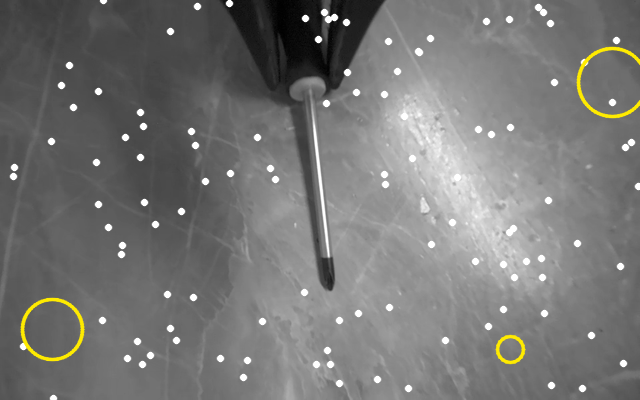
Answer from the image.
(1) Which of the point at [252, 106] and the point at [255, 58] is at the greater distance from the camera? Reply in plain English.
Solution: It would be the point at [252, 106].
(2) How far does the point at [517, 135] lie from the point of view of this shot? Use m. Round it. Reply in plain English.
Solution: The point at [517, 135] sits about 0.09 m away.
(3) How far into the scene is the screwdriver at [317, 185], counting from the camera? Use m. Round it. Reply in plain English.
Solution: Approximately 0.09 m.
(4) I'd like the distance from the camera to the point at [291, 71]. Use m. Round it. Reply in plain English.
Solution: Depth: 0.09 m.
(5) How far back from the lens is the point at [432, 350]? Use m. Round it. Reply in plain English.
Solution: Around 0.09 m.
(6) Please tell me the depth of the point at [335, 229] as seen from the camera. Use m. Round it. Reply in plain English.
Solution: About 0.09 m.
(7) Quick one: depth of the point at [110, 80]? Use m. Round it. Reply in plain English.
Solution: Approximately 0.11 m.
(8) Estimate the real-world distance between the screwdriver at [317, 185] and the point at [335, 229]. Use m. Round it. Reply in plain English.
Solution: They're about 0.02 m apart.
